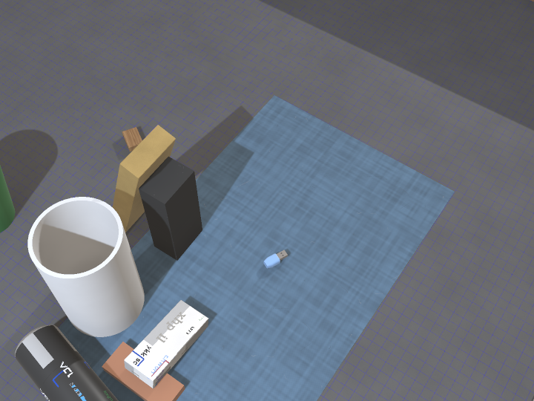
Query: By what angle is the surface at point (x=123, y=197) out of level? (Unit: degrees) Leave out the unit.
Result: 90
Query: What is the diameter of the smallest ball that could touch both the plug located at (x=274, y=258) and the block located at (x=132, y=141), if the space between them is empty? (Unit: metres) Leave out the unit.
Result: 0.24
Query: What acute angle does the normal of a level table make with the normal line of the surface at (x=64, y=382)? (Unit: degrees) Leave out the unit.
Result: 7
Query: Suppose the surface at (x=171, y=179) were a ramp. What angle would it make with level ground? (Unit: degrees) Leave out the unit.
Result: 0
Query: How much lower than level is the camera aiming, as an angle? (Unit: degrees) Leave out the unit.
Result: 57
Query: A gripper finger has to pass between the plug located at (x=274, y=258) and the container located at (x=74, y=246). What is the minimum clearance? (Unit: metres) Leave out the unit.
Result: 0.15
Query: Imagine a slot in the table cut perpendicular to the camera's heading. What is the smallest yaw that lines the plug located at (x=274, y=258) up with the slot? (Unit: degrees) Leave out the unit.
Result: 31
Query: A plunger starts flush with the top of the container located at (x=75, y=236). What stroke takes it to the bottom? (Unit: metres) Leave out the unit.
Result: 0.14
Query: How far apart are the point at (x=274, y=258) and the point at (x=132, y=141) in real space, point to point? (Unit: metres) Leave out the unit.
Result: 0.26
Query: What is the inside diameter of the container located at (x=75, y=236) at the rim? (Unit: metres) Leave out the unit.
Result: 0.08
